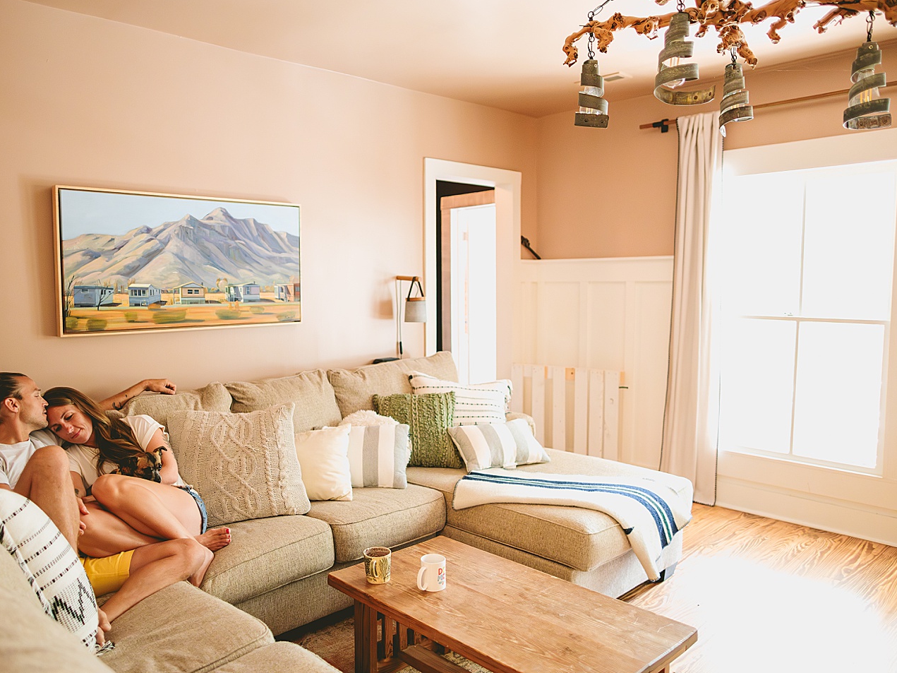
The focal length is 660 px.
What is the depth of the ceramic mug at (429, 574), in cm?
209.4
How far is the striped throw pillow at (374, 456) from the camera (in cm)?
311.9
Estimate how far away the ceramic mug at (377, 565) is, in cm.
214.8
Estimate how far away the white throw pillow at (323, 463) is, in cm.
294.7
